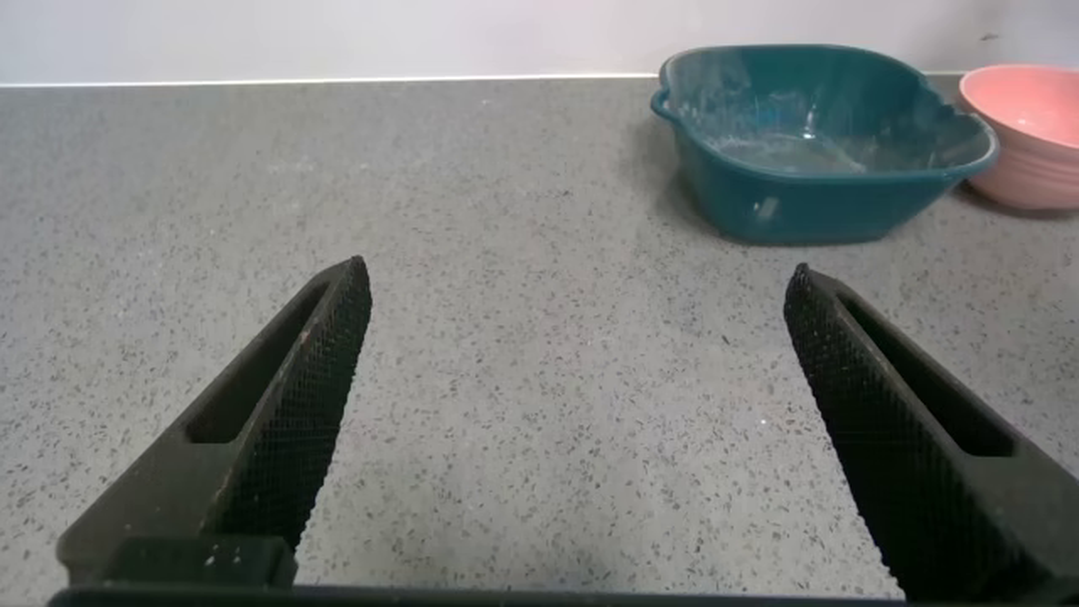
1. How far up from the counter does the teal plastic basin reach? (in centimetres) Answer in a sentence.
In this pose, the height of the teal plastic basin is 7.8 cm.
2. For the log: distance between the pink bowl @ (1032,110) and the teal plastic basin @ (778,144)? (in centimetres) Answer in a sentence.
The Euclidean distance from the pink bowl @ (1032,110) to the teal plastic basin @ (778,144) measures 20.9 cm.
